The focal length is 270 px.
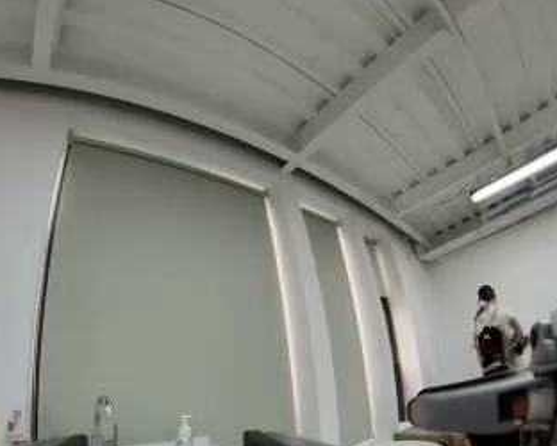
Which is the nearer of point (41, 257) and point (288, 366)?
point (41, 257)

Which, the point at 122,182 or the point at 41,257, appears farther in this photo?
the point at 122,182

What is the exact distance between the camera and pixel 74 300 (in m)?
0.897

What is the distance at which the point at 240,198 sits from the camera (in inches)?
82.46

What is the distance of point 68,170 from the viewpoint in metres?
1.221

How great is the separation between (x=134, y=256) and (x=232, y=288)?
63.1 cm

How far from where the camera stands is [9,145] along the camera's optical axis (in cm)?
90.2

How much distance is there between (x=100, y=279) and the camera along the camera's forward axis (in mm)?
1041

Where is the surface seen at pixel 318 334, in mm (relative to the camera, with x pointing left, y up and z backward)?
(-294, -702, -1729)

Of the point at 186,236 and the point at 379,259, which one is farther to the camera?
the point at 379,259

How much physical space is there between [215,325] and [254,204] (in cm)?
108.5

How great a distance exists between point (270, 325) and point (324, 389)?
0.533 m

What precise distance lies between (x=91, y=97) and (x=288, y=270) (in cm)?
174.2

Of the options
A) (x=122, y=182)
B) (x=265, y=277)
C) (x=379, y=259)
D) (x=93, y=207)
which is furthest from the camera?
(x=379, y=259)

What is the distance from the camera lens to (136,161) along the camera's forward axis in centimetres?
159.0

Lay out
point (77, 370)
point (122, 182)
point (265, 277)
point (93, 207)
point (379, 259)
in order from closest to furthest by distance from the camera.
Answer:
point (77, 370)
point (93, 207)
point (122, 182)
point (265, 277)
point (379, 259)

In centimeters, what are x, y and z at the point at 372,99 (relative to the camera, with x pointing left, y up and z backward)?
(-66.2, 84.4, -195.6)

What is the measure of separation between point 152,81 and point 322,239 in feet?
6.174

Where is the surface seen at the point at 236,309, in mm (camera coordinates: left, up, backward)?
(228, -503, -1533)

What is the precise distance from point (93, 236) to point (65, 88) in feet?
3.411

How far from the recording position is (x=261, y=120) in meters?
2.127

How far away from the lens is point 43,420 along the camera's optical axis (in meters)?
0.547

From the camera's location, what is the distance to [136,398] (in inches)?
34.15
